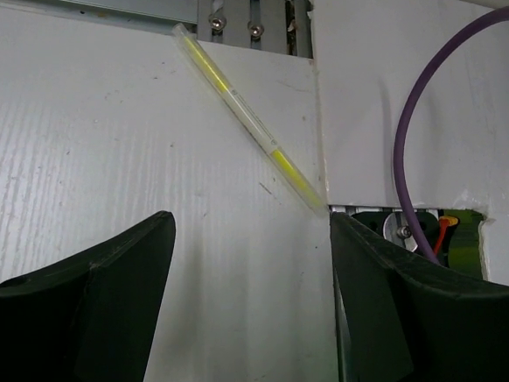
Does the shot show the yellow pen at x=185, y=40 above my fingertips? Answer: yes
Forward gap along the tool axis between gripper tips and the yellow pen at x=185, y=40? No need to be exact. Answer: 12 centimeters
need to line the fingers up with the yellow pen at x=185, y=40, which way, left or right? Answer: left
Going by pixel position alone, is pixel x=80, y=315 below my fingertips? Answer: yes
